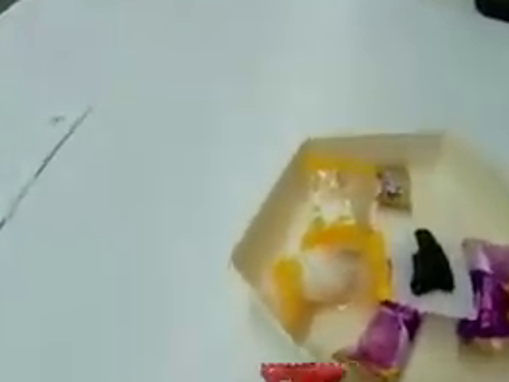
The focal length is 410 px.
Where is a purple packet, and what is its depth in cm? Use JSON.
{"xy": [382, 350], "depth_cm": 21.5}
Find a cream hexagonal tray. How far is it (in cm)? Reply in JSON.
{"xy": [467, 197], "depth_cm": 29.3}
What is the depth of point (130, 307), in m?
0.257
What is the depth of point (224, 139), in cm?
34.6
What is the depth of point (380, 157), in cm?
30.2
